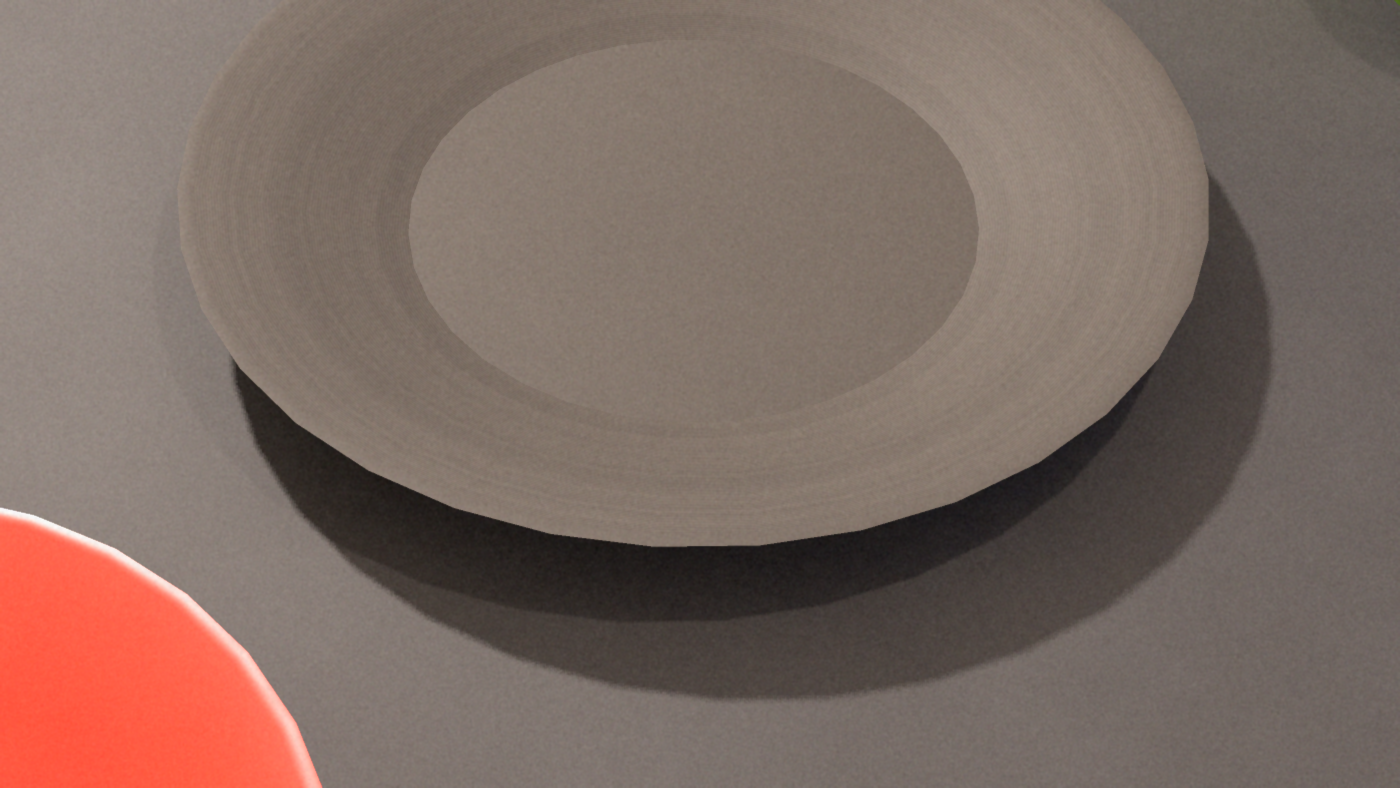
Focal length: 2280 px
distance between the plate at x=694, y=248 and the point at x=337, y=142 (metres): 0.079
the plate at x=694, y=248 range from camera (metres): 0.464
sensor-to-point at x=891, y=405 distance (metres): 0.428
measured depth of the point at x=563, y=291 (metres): 0.455
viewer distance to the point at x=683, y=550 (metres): 0.414
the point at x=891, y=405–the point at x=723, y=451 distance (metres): 0.034
